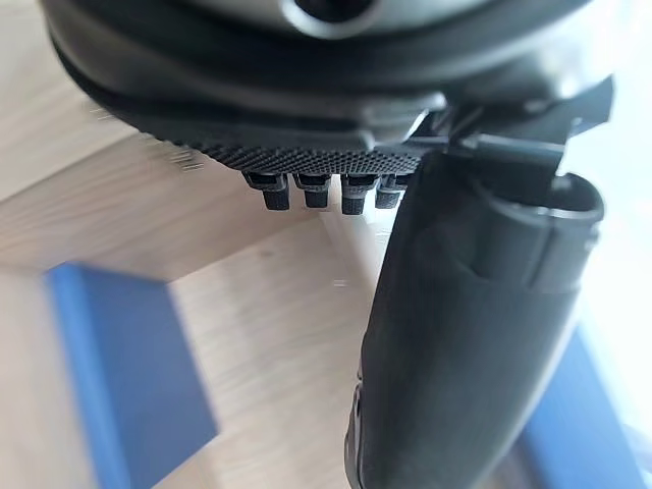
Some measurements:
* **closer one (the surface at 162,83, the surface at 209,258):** The surface at 162,83.
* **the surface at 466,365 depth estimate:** 5.5 cm.
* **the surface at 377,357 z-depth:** 6.7 cm.
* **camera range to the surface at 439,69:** 3.9 cm.
